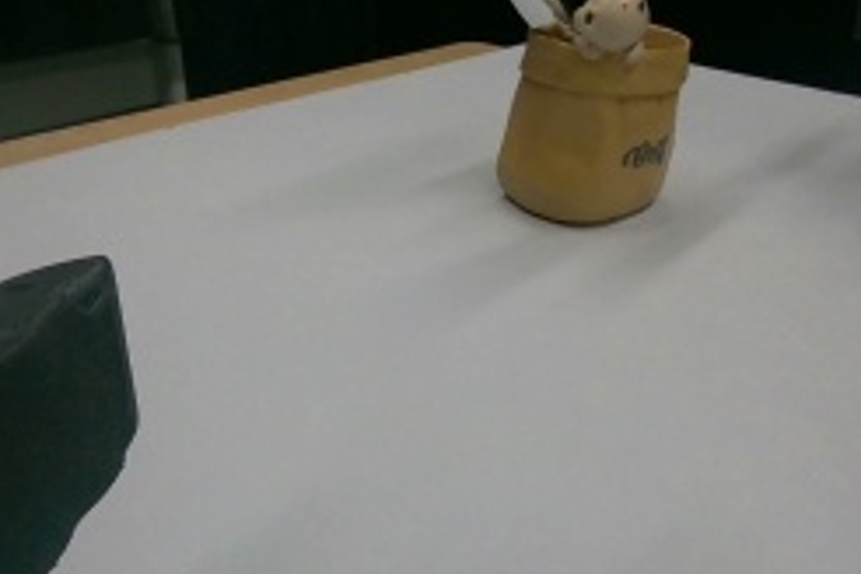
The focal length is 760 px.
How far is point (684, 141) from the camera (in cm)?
47.6
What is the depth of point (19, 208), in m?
0.345
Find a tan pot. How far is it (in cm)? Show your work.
Pixel: (593, 113)
Opposite edges: (567, 223), (609, 57)
Span in the image = √((609 - 567)² + (223 - 57)²) = 171 px
Real span ≈ 7.4 cm
Distance = focal length × real span / span in the image = 760 × 7.4 / 171 = 32.9 cm
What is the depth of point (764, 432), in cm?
23.1
